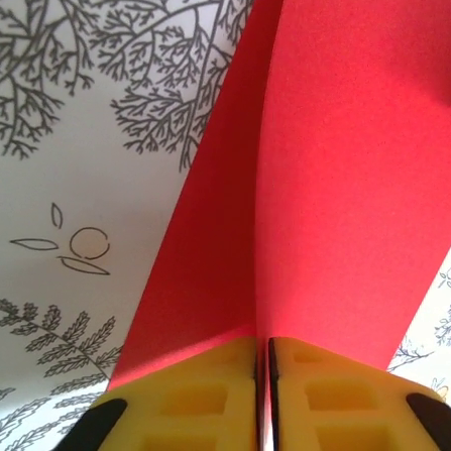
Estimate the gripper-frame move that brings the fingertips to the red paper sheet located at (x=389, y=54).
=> Right by 1.1 in, then up by 2.5 in, then forward by 1.1 in.
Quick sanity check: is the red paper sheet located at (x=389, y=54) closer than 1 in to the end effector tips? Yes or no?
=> No.
